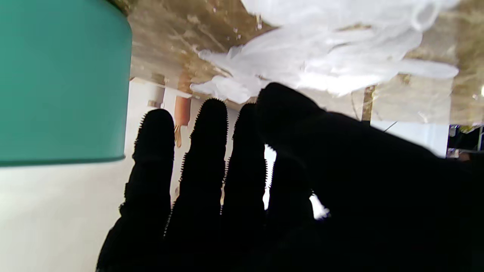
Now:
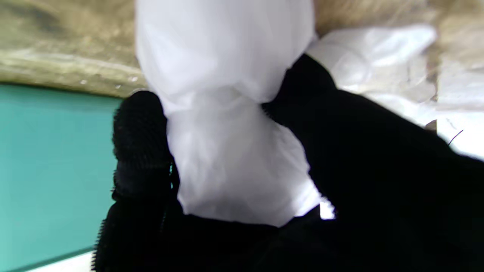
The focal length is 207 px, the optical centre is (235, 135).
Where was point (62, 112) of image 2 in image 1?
out of view
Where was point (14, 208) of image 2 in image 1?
out of view
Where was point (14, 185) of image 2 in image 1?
out of view
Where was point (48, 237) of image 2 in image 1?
out of view
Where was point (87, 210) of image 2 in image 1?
out of view
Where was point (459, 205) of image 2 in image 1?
on the gripper
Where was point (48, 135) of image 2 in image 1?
out of view
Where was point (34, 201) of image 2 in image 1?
out of view
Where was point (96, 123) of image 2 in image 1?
out of view
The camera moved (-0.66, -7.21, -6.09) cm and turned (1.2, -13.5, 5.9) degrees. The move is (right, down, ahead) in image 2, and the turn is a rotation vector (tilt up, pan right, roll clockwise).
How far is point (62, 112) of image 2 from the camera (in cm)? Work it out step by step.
Same point in image 1: out of view, so can't triangulate
Depth ≈ 18.0 cm
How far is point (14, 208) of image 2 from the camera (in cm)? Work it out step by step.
Same point in image 1: out of view, so can't triangulate
Depth ≈ 15.6 cm
